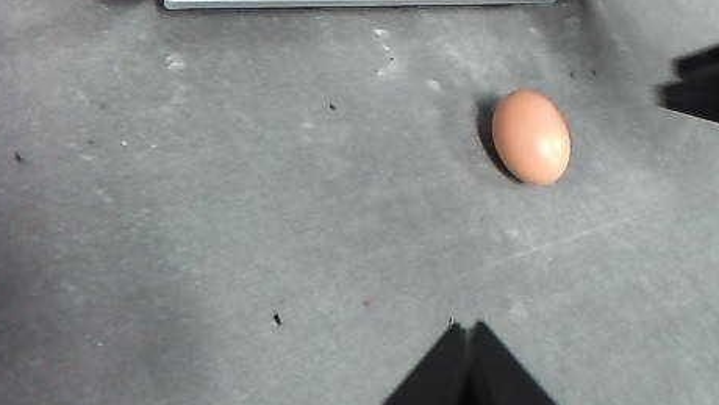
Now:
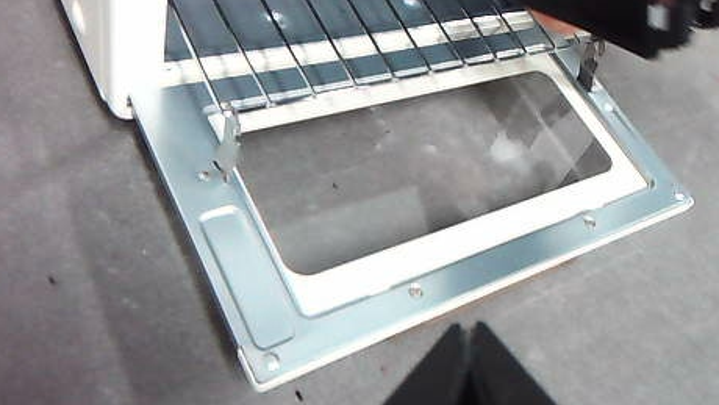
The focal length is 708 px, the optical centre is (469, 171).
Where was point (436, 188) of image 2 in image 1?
[436, 126]
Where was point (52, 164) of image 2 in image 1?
[28, 30]
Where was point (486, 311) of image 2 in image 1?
[474, 260]
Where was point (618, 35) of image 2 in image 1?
moved
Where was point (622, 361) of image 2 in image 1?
[600, 328]
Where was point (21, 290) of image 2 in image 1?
out of view
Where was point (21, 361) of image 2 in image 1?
out of view
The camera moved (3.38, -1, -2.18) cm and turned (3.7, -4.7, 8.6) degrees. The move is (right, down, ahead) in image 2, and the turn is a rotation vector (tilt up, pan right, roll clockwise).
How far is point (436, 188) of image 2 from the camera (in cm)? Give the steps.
In image 1: (436, 126)
Lens distortion: small
Corrected for the turn = (436, 126) rotated by (-3.7, 4.7, -8.6) degrees = (491, 173)
Parallax in x = 491 - 436 = 55 px
Pixels from centre = 491 - 469 = 22 px
Depth = (focal length × move right - pixels from centre × move ahead) / parallax = (708 × 3.38 - 22 × (-2.18)) / 55 = (2393.04 - (-47.96)) / 55 = 2441 / 55 = 44.4 cm
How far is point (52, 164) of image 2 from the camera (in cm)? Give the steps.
In image 1: (28, 30)
Lens distortion: small
Corrected for the turn = (28, 30) rotated by (-3.7, 4.7, -8.6) degrees = (96, 142)
Parallax in x = 96 - 52 = 44 px
Pixels from centre = 96 - 469 = -373 px
Depth = (focal length × move right - pixels from centre × move ahead) / parallax = (708 × 3.38 - (-373) × (-2.18)) / 44 = (2393.04 - 813.14) / 44 = 1579.9 / 44 = 35.9 cm
